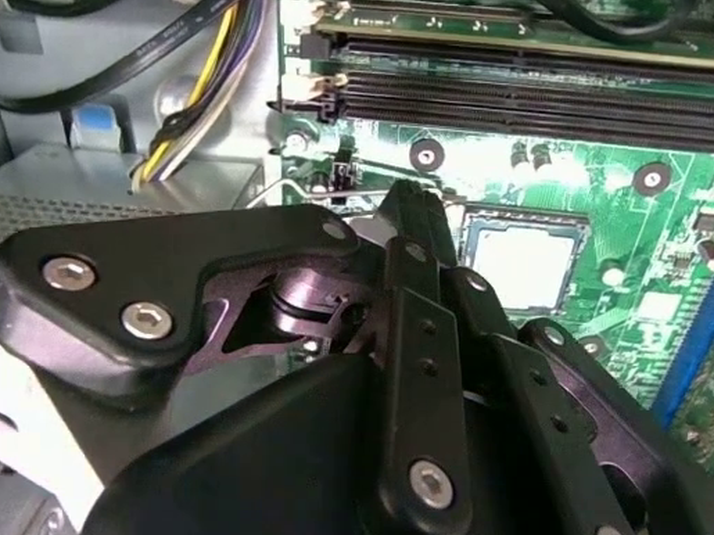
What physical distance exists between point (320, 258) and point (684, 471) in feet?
0.242

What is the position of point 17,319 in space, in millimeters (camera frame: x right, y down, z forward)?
(-40, 6, 66)

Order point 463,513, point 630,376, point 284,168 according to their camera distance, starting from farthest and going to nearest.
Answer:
1. point 630,376
2. point 284,168
3. point 463,513

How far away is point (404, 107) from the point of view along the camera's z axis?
170 mm

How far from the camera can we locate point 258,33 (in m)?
0.161

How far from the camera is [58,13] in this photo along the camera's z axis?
178mm

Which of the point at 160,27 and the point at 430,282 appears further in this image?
the point at 160,27

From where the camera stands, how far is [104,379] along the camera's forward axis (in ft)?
0.221

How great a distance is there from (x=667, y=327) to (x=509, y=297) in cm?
6.6

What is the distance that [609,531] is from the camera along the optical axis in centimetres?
6.7

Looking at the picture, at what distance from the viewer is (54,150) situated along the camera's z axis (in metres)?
0.203

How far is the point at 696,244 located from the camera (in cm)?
18.9

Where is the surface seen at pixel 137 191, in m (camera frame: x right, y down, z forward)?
(-0.071, -0.025, 0.180)

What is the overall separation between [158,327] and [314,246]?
40 mm

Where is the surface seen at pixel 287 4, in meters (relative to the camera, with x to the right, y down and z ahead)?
(-0.018, -0.070, 0.144)

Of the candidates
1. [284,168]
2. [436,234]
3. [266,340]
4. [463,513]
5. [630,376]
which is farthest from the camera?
[630,376]

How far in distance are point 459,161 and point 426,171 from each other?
1.2 cm

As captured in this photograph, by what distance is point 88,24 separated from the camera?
182mm

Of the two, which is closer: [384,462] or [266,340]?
[384,462]

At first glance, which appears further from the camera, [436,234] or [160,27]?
[160,27]

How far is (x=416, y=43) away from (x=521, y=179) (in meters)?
0.058

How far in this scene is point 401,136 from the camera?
0.181 meters

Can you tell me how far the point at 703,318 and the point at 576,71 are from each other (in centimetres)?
10.9
